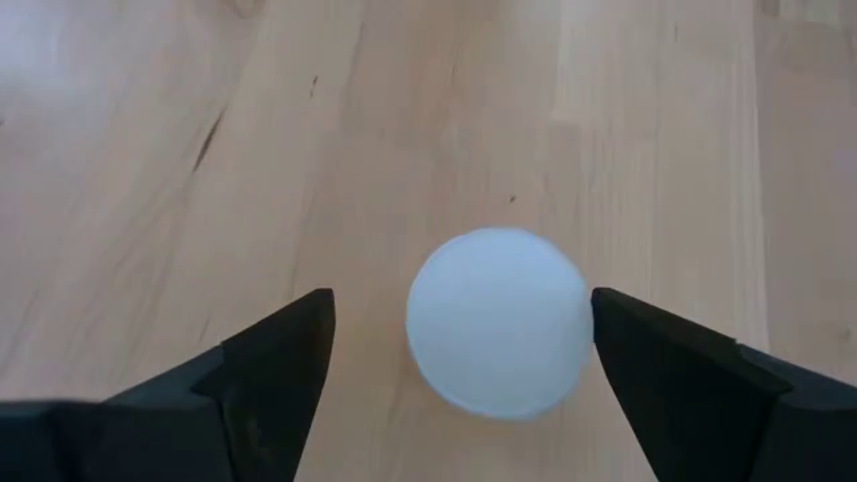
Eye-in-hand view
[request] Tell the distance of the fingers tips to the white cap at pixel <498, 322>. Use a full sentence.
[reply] The distance separating the white cap at pixel <498, 322> from the fingertips is 11 mm.
